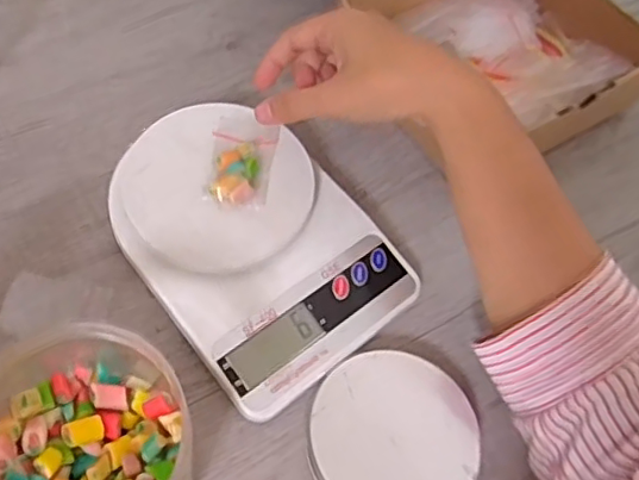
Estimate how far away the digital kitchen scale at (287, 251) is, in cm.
39.3
